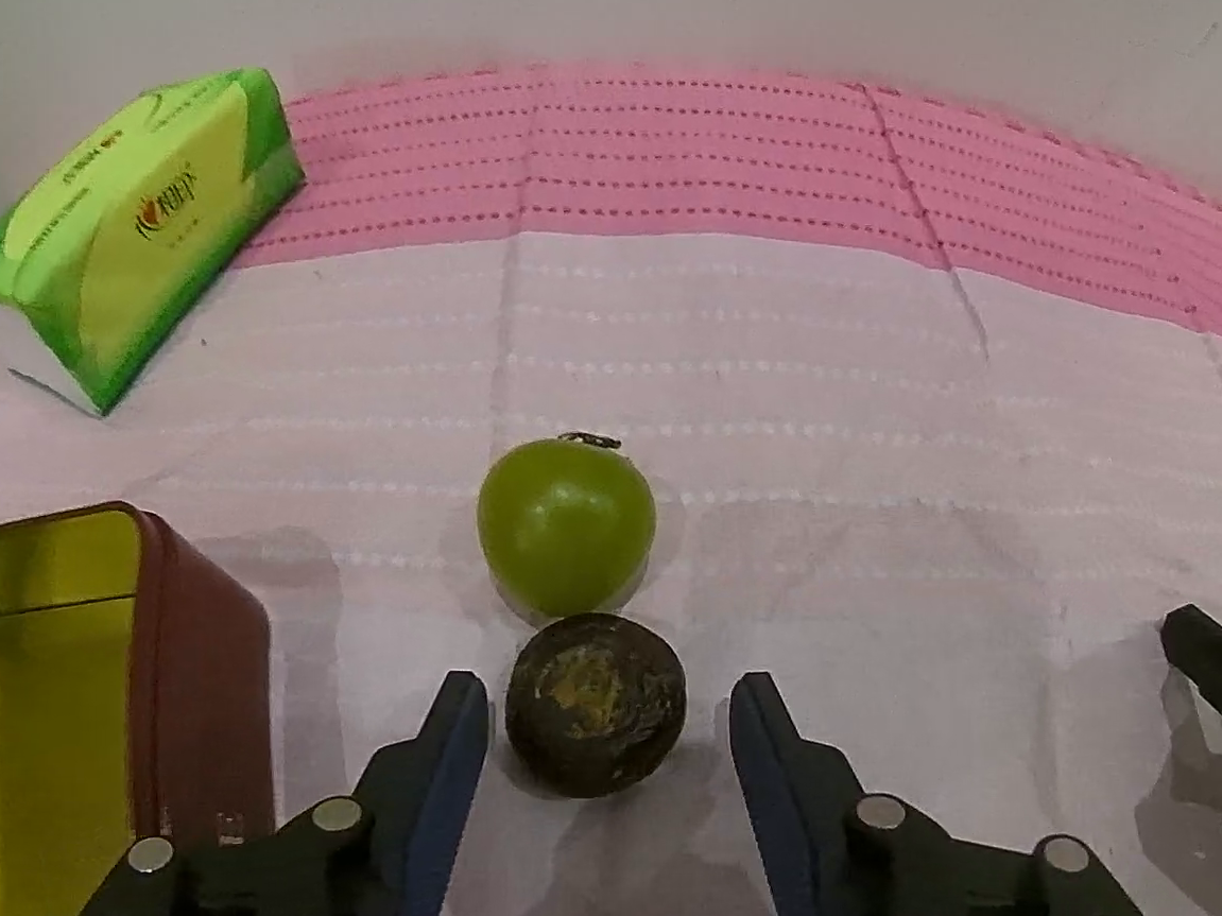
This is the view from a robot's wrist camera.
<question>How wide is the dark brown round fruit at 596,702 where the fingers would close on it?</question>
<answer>3.5 cm</answer>
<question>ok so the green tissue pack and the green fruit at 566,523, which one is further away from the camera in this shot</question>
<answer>the green tissue pack</answer>
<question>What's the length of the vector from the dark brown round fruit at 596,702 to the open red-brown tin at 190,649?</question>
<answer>8.2 cm</answer>
